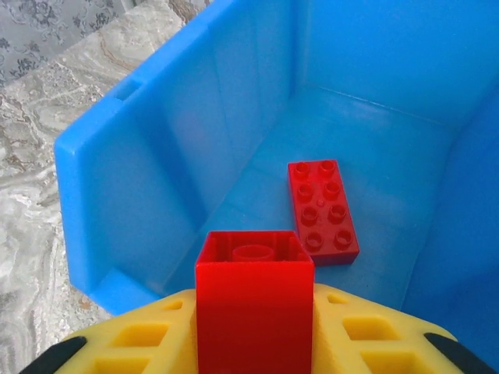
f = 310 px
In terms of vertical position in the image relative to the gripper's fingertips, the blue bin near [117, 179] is further up.
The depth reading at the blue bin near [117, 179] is 11.1 cm.
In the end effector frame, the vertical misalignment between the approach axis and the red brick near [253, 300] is 1.3 cm up.
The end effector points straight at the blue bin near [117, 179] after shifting 5.0 cm left and 2.7 cm up.
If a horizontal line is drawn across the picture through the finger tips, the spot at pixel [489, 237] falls above it.
